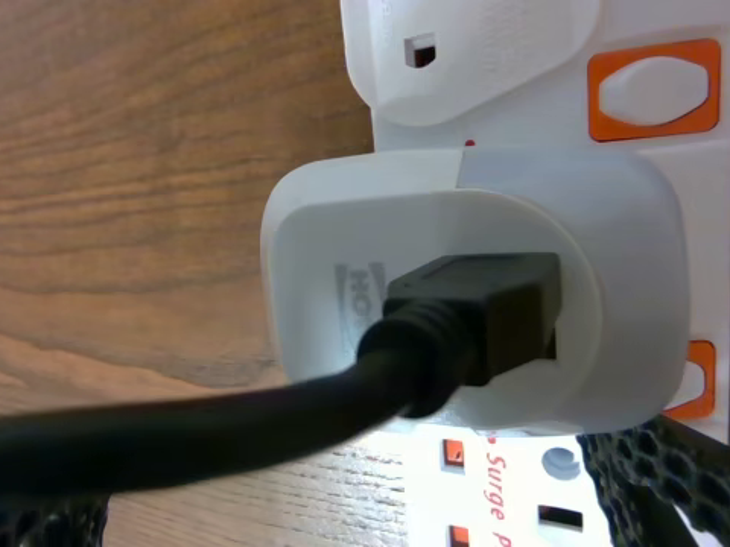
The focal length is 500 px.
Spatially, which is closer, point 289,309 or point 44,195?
point 289,309

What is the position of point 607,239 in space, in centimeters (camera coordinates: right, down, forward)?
(3.2, -0.4, 6.7)

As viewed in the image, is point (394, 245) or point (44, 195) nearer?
point (394, 245)

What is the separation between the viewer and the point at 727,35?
0.09 metres

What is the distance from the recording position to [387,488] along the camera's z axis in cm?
15.4

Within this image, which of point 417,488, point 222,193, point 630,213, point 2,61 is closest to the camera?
point 630,213

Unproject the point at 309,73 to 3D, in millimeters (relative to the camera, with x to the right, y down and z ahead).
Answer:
(-16, -56, 137)

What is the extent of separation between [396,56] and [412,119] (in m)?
0.01

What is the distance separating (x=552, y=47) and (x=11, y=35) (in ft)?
0.66

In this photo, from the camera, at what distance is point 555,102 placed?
9.2cm

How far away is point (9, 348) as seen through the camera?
219mm

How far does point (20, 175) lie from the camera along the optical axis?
0.632ft

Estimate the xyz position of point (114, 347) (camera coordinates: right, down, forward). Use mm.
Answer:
(-100, 30, 190)

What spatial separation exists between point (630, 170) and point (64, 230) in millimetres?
197

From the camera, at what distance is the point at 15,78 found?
183mm

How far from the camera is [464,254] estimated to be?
0.07 m

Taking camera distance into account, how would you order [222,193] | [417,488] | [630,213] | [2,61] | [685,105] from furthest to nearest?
[2,61] → [222,193] → [417,488] → [685,105] → [630,213]

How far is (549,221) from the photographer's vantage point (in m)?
0.07

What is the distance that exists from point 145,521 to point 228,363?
0.313 ft

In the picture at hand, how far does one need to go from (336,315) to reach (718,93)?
0.08 m

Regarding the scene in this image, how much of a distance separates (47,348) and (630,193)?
228 millimetres

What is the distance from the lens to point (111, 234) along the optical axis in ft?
0.59

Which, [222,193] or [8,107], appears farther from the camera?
[8,107]
